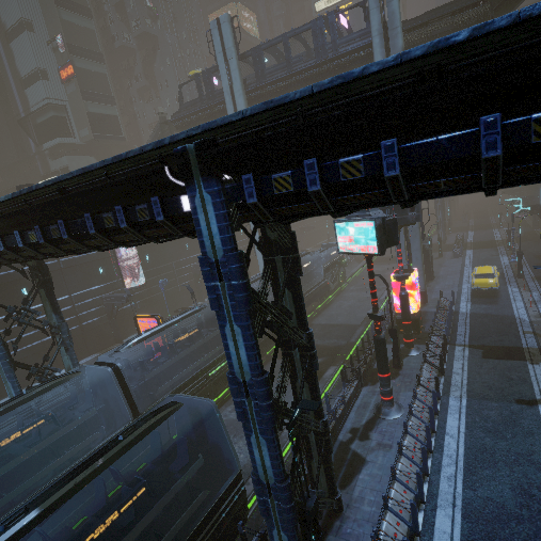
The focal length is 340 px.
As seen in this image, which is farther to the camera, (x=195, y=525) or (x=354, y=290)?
(x=354, y=290)

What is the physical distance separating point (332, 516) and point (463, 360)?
40.0 feet

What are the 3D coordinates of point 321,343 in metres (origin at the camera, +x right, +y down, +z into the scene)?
(4.24, 5.94, 27.52)

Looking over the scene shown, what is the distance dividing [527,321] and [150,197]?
24.7 metres

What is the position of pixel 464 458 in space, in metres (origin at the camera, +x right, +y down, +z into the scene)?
(7.39, 7.13, 12.40)

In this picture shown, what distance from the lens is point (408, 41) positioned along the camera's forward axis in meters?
25.5

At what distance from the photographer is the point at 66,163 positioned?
169 ft

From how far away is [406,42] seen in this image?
25.6 metres

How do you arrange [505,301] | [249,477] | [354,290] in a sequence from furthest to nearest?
[354,290] > [505,301] > [249,477]

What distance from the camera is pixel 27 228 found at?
11768 mm

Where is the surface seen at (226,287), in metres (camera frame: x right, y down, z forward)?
(-0.96, 0.39, 7.72)

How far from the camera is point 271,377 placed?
8.38 m

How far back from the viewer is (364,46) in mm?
26590

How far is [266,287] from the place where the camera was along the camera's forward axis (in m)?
9.89

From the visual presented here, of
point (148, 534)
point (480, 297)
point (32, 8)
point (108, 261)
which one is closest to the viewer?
point (148, 534)

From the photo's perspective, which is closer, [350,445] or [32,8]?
[350,445]

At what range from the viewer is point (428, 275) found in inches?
1345

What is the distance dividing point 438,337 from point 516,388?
5.70 metres

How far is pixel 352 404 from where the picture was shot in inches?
661

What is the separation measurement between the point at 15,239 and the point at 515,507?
1848 centimetres

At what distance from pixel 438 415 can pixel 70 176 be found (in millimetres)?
16442

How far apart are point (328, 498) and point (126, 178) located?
11445 mm

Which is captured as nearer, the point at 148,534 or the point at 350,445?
the point at 148,534
